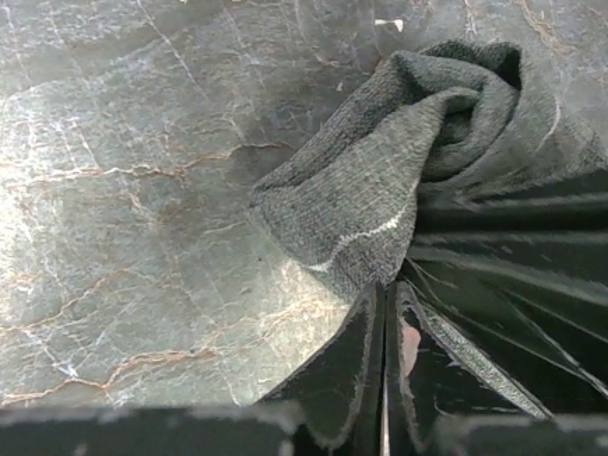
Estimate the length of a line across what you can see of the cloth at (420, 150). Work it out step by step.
Real size ~ 8.1 cm
Edge pixels: (270, 234), (543, 83)
Apparent size = sqrt((543 - 270)**2 + (234 - 83)**2) = 312 px
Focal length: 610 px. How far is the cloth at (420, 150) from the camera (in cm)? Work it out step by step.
Depth = focal length * real size / apparent size = 610 * 8.1 / 312 = 15.8 cm
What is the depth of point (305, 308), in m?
0.187
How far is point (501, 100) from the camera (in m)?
0.153
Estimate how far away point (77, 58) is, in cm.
14.7
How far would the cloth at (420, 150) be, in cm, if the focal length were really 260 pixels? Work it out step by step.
Depth = focal length * real size / apparent size = 260 * 8.1 / 312 = 6.8 cm
